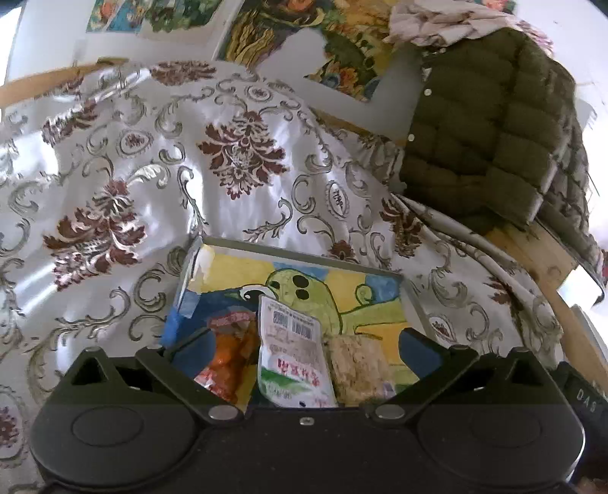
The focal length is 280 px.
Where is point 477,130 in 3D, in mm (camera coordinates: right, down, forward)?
(397, -309, 529)

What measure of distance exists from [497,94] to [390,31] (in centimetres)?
38.6

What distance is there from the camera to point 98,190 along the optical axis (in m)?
0.332

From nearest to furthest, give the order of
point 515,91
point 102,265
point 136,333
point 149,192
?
point 136,333
point 102,265
point 149,192
point 515,91

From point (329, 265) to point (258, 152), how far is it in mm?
241

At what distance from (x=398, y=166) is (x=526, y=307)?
53.5cm

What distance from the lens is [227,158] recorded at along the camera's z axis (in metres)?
0.446

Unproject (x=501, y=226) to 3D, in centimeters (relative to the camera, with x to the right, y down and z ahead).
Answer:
(44.1, -8.3, 53.8)

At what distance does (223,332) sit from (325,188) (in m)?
0.315

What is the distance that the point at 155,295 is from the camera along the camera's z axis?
32.1 cm

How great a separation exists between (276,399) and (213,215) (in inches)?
11.62

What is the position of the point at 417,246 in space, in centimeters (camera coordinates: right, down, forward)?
(23.4, -3.4, 57.8)

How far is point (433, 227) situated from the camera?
2.025ft

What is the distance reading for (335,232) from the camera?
480 millimetres

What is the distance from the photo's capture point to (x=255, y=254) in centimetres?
42.5

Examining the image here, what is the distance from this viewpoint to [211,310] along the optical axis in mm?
335

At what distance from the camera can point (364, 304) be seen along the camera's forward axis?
0.445 metres

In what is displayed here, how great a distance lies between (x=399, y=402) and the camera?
62 mm

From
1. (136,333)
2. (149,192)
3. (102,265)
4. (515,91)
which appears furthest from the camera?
(515,91)

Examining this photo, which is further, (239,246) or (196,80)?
(196,80)

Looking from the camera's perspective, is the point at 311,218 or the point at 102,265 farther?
the point at 311,218

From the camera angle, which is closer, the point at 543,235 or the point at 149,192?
the point at 149,192

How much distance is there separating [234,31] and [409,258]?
2.781ft
